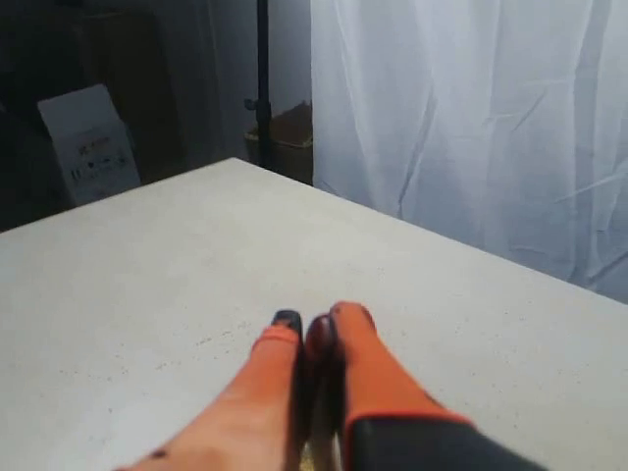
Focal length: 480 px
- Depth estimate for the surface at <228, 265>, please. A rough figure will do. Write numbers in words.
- fifty-three centimetres
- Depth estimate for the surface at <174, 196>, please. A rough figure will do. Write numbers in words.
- seventy centimetres
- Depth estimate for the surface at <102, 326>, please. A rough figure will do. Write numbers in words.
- forty-four centimetres
